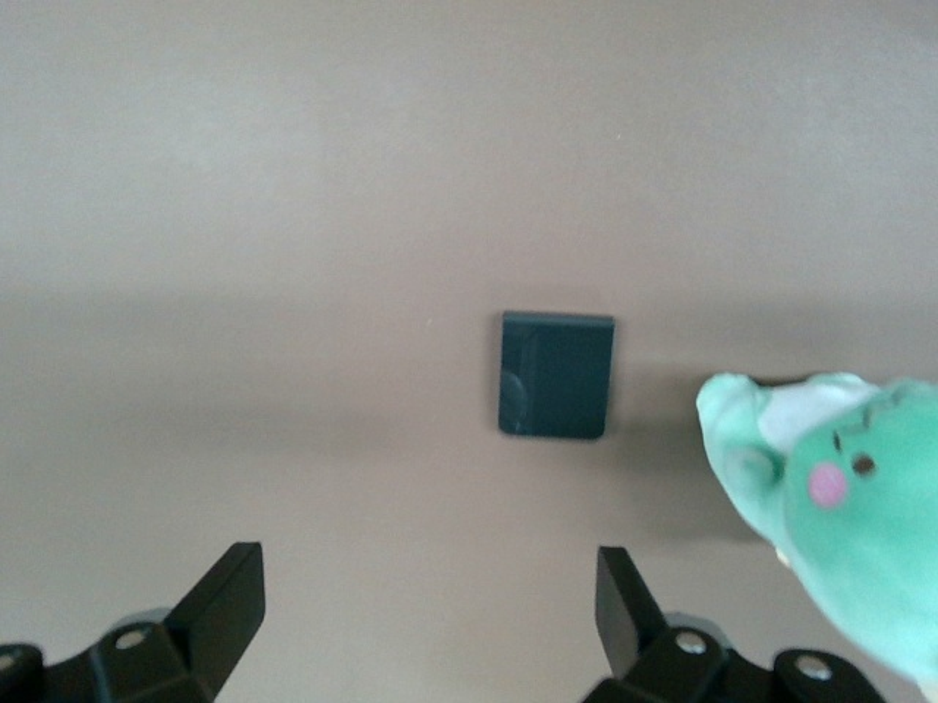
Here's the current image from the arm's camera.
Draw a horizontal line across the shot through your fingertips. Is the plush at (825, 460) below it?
No
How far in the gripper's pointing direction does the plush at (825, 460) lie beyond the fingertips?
Around 7.6 cm
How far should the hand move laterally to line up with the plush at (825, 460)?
16.2 cm right
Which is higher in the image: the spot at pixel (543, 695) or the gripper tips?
The gripper tips
